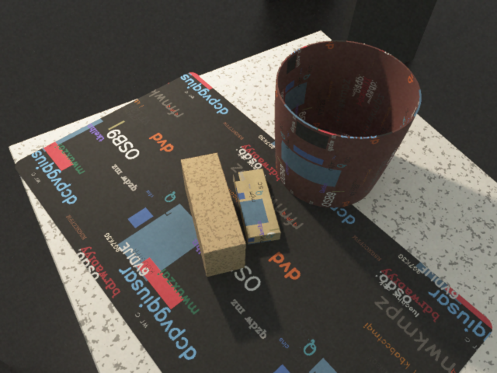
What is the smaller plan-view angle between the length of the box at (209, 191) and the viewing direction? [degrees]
18°

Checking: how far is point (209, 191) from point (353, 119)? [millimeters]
282 mm

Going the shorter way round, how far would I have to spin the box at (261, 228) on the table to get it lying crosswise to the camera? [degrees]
78°

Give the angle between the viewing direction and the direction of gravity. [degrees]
36°

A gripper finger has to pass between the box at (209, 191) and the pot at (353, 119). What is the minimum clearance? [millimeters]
85 mm

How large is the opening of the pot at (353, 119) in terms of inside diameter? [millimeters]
182 mm

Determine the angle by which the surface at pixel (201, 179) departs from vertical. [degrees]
90°

